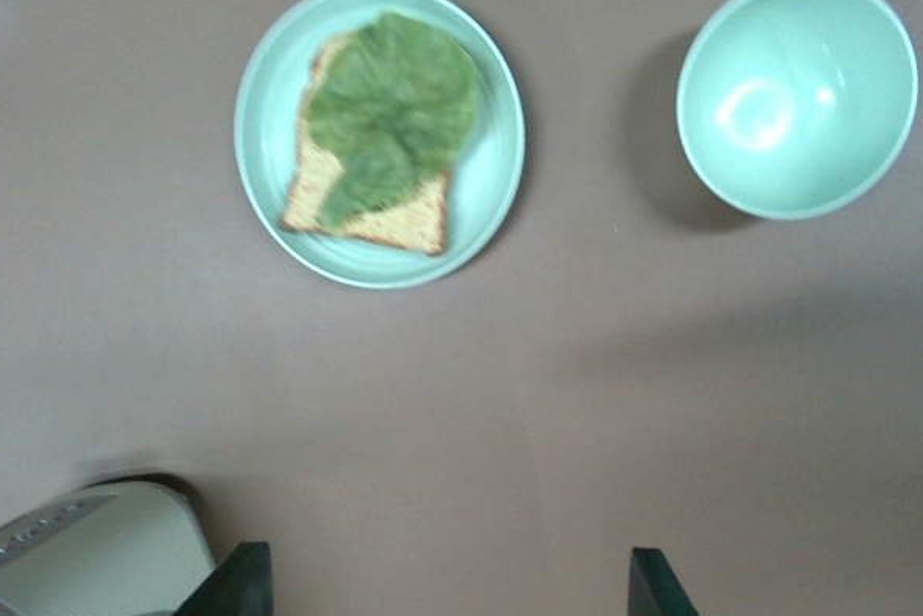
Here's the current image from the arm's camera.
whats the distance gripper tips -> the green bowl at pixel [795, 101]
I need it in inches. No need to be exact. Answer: approx. 15 in
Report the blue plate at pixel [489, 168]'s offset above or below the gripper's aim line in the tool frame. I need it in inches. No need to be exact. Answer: up: 7 in
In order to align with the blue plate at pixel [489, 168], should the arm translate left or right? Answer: right
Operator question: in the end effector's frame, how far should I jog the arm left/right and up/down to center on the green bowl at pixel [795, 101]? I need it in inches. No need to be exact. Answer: right: 8 in, then up: 8 in
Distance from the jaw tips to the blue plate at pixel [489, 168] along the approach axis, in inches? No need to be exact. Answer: approx. 11 in
